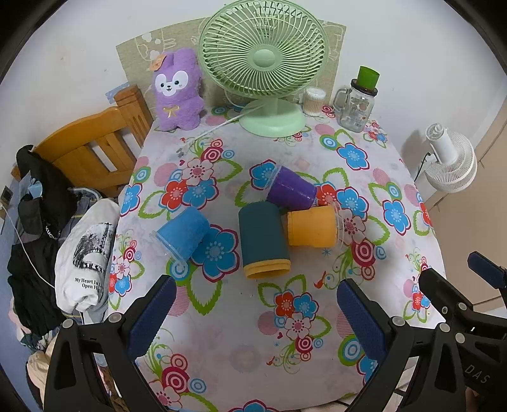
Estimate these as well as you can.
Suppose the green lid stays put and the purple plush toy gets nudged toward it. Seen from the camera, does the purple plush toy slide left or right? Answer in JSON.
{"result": "right"}

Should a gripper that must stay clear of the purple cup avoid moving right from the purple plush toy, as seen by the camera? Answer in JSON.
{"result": "yes"}

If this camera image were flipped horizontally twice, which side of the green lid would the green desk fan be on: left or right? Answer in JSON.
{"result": "left"}

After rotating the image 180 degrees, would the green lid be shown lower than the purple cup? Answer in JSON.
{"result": "yes"}

